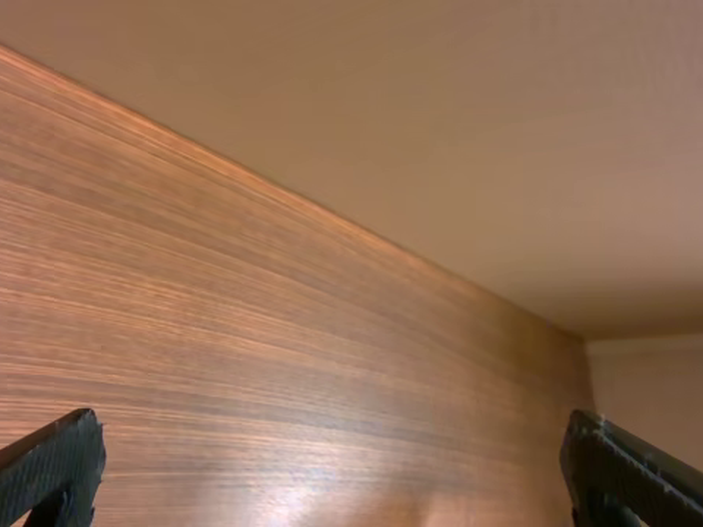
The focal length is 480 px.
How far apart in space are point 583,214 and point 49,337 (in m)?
0.49

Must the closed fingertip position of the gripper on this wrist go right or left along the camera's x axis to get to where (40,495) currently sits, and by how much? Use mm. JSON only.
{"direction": "left", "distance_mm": 46}

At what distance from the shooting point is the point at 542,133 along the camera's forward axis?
0.38 meters

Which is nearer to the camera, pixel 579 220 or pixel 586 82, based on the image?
pixel 586 82

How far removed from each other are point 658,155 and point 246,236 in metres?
0.36

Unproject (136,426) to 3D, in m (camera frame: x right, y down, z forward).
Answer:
(-0.149, 0.114, 0.324)

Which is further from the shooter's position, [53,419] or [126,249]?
[126,249]

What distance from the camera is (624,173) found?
1.395ft

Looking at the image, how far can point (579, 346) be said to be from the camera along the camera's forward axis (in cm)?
93.2

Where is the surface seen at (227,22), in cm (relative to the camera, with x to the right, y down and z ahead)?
(-8.0, -15.5, 30.3)

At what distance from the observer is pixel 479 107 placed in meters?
0.36

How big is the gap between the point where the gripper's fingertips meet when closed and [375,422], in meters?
0.41

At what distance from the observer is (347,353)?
0.49 meters

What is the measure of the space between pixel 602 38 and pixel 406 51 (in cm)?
12.0

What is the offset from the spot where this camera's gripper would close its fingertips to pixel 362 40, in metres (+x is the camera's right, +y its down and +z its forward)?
(0.011, -0.180, 0.215)

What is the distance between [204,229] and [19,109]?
156mm

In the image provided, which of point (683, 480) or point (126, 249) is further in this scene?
point (126, 249)

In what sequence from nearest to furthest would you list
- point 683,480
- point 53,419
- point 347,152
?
point 683,480 < point 53,419 < point 347,152

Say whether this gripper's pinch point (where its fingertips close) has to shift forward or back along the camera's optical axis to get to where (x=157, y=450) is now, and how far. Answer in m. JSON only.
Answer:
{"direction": "forward", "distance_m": 0.235}

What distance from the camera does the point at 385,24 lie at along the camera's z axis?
0.975ft

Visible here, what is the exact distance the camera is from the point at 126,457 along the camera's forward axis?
12.37 inches

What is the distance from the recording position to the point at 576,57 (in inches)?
12.22

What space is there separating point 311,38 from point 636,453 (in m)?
0.30

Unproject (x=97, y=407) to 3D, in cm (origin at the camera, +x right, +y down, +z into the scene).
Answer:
(-16.9, 9.6, 31.0)

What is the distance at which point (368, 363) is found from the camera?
50.5cm

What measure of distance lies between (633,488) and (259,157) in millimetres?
409

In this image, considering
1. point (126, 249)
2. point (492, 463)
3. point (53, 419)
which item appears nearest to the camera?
point (53, 419)
